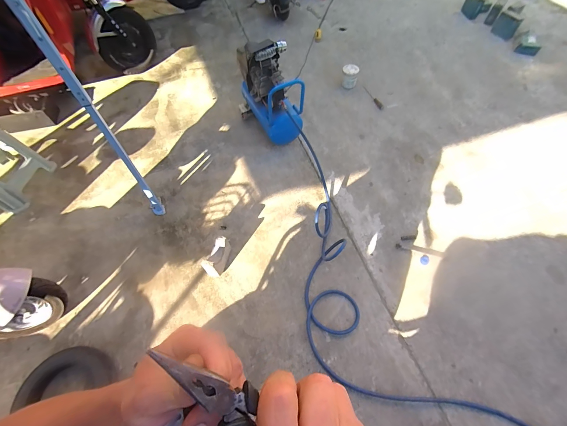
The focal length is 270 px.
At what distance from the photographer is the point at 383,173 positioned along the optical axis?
5.020 feet

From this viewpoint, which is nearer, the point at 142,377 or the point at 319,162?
the point at 142,377

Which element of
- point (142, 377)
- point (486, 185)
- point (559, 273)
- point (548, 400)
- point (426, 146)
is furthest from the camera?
point (426, 146)

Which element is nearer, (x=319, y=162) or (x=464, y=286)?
(x=464, y=286)

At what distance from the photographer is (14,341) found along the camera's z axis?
3.705 ft

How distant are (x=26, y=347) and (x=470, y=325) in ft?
6.062

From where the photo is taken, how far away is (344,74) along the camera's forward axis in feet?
6.079

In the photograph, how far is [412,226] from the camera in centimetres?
138.9

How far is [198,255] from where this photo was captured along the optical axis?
1356 mm

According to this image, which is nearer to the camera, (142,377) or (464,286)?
(142,377)

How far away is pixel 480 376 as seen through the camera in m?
1.066

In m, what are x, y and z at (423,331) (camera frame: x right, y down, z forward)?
(0.600, 0.504, 1.159)

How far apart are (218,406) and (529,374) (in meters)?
1.395

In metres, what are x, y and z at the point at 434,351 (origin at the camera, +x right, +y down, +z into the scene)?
(0.625, 0.572, 1.124)

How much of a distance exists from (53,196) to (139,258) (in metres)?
0.641

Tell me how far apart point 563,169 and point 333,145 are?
4.147 ft

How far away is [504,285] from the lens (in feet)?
3.965

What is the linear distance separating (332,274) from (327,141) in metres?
0.832

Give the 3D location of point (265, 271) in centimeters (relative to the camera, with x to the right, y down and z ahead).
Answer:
(-8.7, 28.1, 131.4)

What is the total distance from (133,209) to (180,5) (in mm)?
1844

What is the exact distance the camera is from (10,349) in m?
1.110

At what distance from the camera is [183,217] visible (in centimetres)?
143.9

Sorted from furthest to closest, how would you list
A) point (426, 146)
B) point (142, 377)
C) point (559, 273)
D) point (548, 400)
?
1. point (426, 146)
2. point (559, 273)
3. point (548, 400)
4. point (142, 377)
